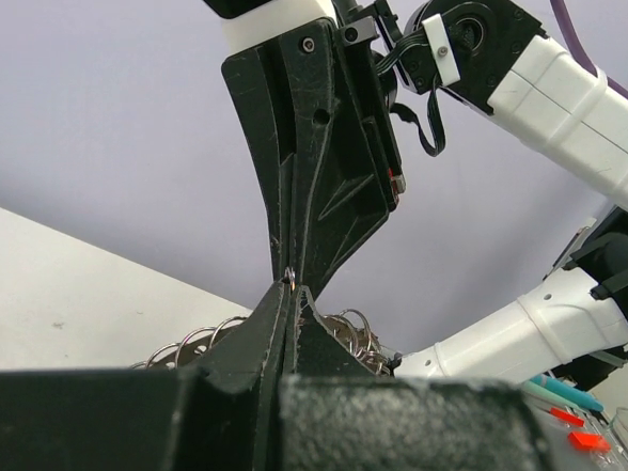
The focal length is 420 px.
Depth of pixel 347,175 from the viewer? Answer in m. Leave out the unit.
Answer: 0.21
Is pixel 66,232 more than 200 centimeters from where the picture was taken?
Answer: no
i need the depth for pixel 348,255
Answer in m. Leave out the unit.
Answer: 0.20
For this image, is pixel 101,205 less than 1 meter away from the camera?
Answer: yes
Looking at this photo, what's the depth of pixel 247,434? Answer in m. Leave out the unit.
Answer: 0.05
